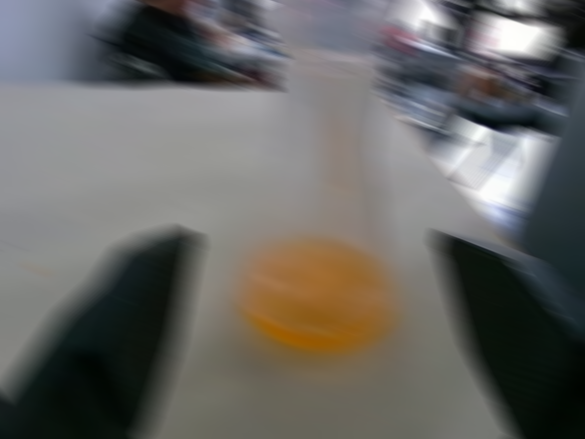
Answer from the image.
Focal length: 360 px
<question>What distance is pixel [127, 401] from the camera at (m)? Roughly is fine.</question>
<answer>It's roughly 0.06 metres from the lens.</answer>
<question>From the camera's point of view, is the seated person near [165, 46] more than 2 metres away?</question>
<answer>No</answer>
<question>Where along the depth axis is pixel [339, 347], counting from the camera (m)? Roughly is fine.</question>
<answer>It's about 0.17 metres away.</answer>
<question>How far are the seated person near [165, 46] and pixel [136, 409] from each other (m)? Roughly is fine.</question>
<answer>Best guess: 1.06 metres.</answer>
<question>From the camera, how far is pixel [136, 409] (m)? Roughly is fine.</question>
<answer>Somewhere near 0.06 metres.</answer>
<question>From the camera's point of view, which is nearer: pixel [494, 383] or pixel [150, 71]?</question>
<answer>That would be pixel [494, 383].</answer>
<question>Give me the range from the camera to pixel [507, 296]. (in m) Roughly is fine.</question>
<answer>Pixel [507, 296] sits about 0.07 metres away.</answer>
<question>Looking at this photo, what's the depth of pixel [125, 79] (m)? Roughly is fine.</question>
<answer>Looks like 0.90 metres.</answer>
